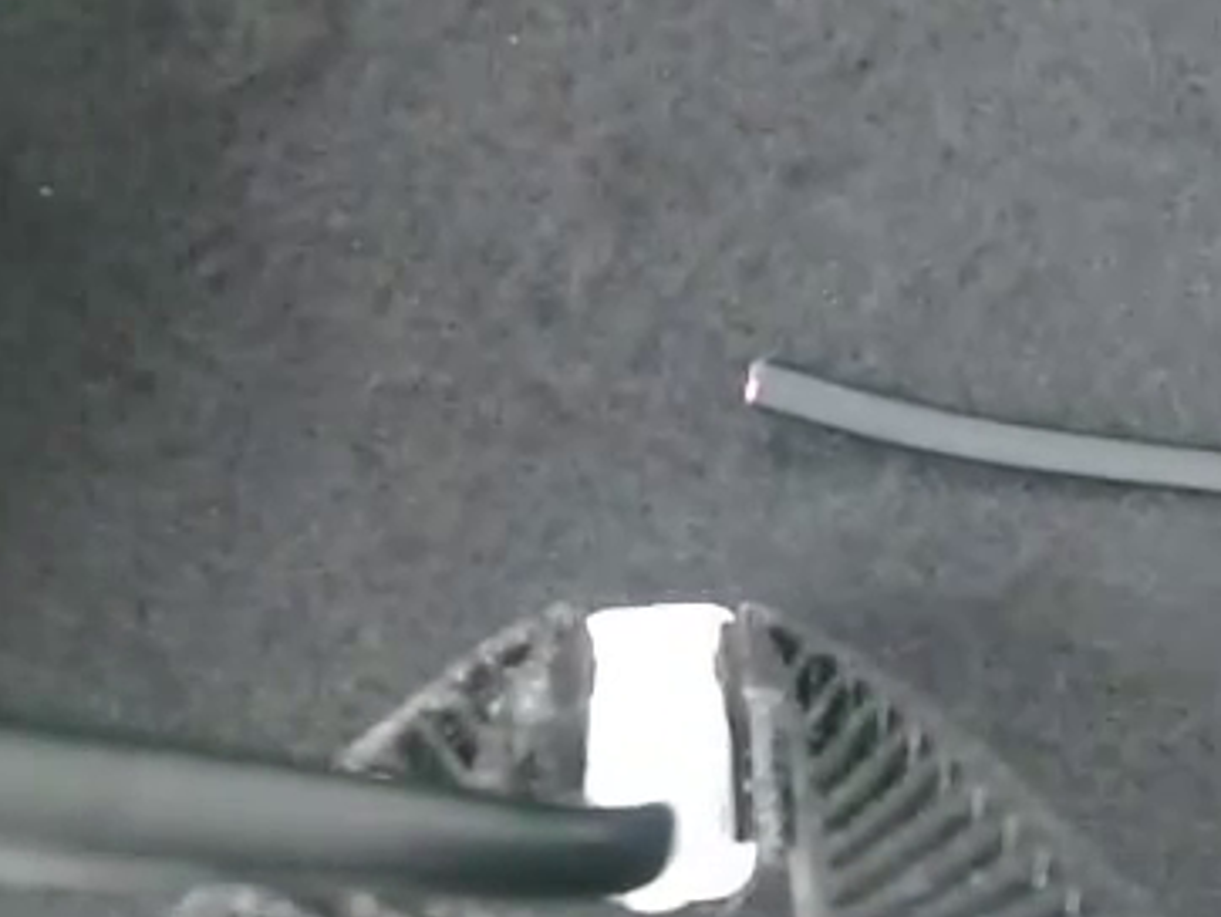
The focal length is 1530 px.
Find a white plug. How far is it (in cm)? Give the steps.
Pixel: (659, 746)
Edge pixels: (585, 765), (732, 750)
Size in the image = √((732 - 585)² + (765 - 750)²) = 148 px
Physical size ≈ 1.1 cm
Distance from the camera = focal length · physical size / size in the image = 1530 · 1.1 / 148 = 11.4 cm
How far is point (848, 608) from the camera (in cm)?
16.5
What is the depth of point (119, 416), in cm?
15.7
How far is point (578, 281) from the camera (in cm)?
16.3
